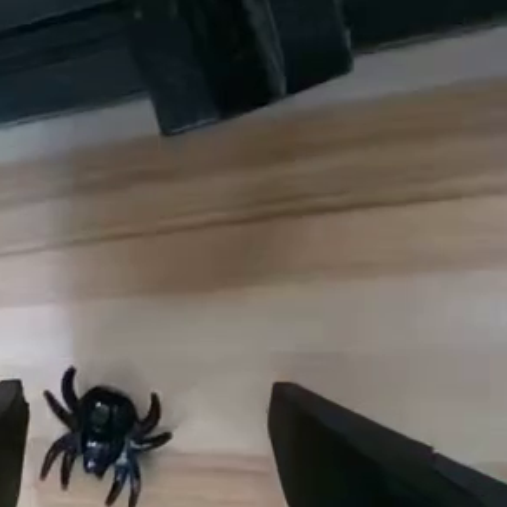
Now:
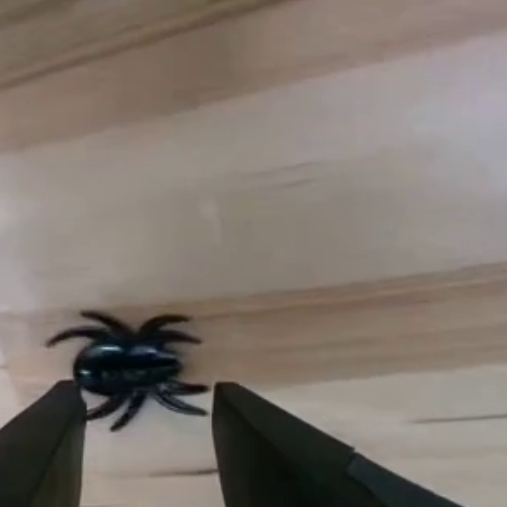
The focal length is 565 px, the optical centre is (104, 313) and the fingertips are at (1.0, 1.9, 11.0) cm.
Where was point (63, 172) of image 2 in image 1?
[109, 325]
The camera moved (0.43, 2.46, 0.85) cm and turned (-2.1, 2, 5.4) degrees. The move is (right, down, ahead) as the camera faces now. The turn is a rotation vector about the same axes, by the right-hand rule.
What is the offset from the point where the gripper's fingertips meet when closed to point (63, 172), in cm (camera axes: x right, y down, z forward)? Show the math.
In image 1: (109, 325)
Lens distortion: small
Corrected for the turn = (109, 325) rotated by (2.1, -2, -5.4) degrees = (89, 305)
Parallax in y = 305 − 172 = 133 px
Pixels from centre = 305 − 313 = -8 px
Depth = (focal length × move down − pixels from centre × move ahead) ÷ parallax = (565 × 2.46 − (-8) × 0.85) ÷ 133 = (1389.9 − (-6.8)) ÷ 133 = 1396.7 ÷ 133 = 10.5 cm
Right of the camera = (x − centre x) × depth ÷ focal length = (63 − 104) × 10.5 ÷ 565 = -0.8 cm
Down from the camera = (y − centre y) × depth ÷ focal length = (172 − 313) × 10.5 ÷ 565 = -2.6 cm
From the fingertips = (right, down, depth) − fingertips = (-0.8, -2.6, 10.5) − (1.0, 1.9, 11.0) = (-1.8, -4.5, -0.5) cm
Between the fingers? no
